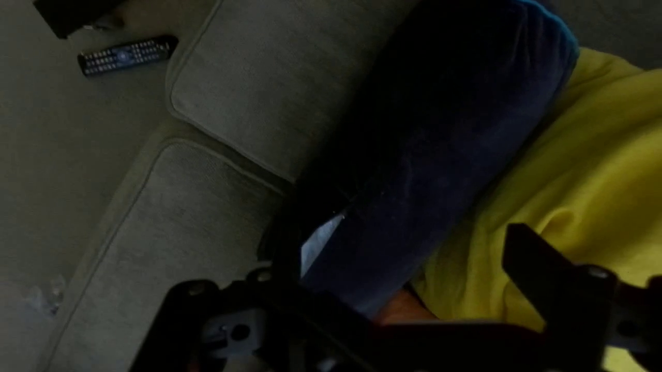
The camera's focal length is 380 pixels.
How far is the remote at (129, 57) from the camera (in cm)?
83.6
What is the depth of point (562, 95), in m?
0.433
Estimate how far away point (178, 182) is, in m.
0.502
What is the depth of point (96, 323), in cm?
56.9
